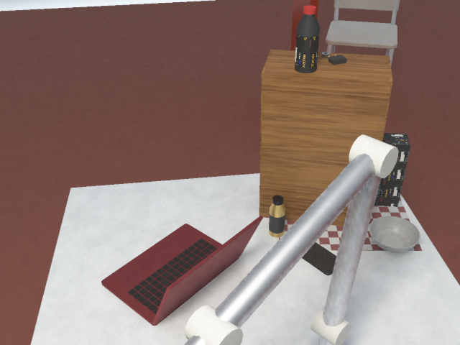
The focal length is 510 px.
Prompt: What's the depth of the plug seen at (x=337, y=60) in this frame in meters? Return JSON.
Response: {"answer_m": 1.31}

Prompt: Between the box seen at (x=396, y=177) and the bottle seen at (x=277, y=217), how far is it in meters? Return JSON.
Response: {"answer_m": 0.38}

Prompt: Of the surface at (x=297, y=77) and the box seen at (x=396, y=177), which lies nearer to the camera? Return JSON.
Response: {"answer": "surface at (x=297, y=77)"}

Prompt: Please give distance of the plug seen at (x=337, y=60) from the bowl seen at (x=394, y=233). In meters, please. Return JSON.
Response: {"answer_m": 0.52}

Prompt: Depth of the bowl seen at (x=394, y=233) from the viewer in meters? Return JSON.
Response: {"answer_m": 1.45}

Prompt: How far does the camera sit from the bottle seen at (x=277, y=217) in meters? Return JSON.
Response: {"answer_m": 1.41}

